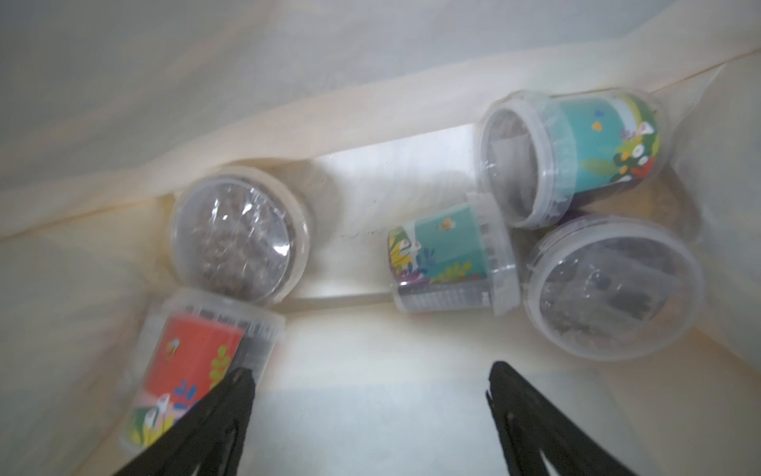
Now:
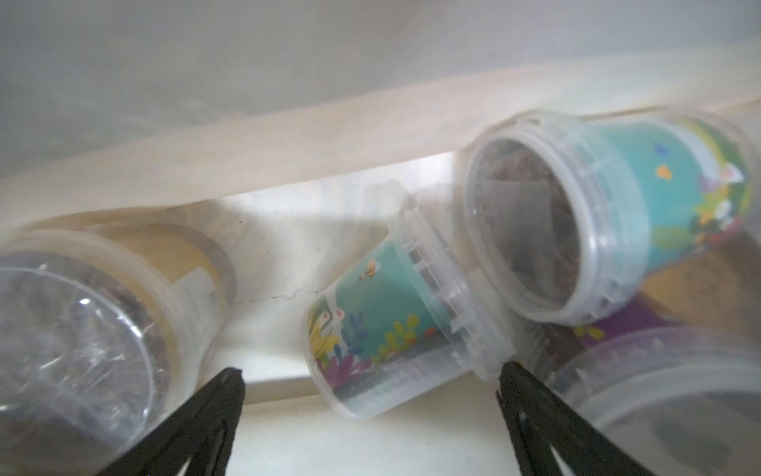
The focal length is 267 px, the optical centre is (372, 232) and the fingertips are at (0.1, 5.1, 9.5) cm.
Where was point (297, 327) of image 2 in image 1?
[359, 257]
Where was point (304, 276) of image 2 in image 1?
[363, 221]
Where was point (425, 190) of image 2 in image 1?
[453, 154]
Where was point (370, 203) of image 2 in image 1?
[413, 165]
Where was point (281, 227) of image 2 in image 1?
[350, 184]
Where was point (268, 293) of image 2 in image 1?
[338, 233]
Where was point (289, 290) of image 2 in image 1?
[353, 231]
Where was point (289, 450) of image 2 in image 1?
[358, 332]
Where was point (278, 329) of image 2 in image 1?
[345, 259]
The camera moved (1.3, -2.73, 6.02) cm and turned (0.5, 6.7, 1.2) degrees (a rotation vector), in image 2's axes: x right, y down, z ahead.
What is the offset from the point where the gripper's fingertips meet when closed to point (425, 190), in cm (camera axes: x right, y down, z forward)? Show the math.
Same point in image 1: (453, 154)
Lens distortion: small, but non-square pixels can throw off triangulation
Depth ≈ 14.8 cm
Right of the camera ≈ 2.9 cm
Down from the camera ≈ -2.1 cm
Offset = (right, down, depth) - fingertips = (2.9, -2.1, 14.8) - (0.1, 5.1, 9.5) = (2.8, -7.2, 5.3) cm
Would the fingertips close on that exact spot? no
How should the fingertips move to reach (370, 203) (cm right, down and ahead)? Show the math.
Same point in image 1: (413, 165)
Lens distortion: small, but non-square pixels can throw off triangulation
Depth ≈ 15.0 cm
Right of the camera = (x - centre x) * depth / focal length = (370 - 372) * 15.0 / 267 = -0.1 cm
Down from the camera = (y - centre y) * depth / focal length = (203 - 232) * 15.0 / 267 = -1.6 cm
Offset = (right, down, depth) - fingertips = (-0.1, -1.6, 15.0) - (0.1, 5.1, 9.5) = (-0.2, -6.7, 5.5) cm
Would the fingertips close on that exact spot? no
